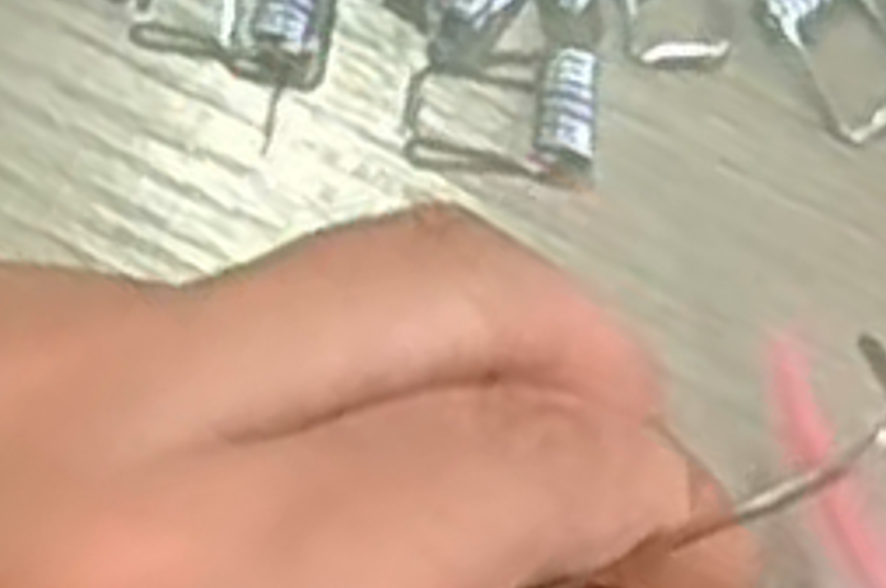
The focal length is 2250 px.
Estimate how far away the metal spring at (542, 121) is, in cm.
27.8
